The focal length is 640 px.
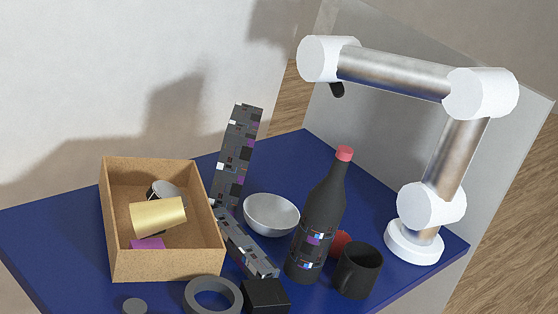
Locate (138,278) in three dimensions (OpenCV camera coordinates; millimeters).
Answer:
(-256, 222, 1166)

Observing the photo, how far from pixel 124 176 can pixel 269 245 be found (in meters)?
0.348

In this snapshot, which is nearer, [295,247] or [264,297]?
[264,297]

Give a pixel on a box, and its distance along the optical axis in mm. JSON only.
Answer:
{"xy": [244, 248], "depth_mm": 1273}

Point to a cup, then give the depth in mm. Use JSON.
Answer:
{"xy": [156, 215], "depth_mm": 1183}

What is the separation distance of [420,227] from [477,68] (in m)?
0.362

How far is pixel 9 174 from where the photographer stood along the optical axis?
1.390 meters

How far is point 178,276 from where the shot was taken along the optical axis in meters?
1.194

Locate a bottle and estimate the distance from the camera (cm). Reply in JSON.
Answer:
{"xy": [319, 222], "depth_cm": 120.5}

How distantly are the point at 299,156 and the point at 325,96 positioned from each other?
19.7cm

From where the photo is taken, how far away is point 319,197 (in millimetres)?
1192

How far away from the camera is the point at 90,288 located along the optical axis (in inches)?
44.41

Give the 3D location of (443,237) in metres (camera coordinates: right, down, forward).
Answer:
(0.401, 0.196, 1.564)

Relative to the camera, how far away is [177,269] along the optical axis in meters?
1.183

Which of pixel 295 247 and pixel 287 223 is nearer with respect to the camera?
pixel 295 247

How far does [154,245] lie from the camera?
47.56 inches

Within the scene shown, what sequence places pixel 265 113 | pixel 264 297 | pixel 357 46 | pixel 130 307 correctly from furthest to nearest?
pixel 265 113, pixel 357 46, pixel 264 297, pixel 130 307

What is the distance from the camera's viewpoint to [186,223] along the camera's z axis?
1.346m

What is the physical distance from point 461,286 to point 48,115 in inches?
70.68

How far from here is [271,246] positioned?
1.359 metres
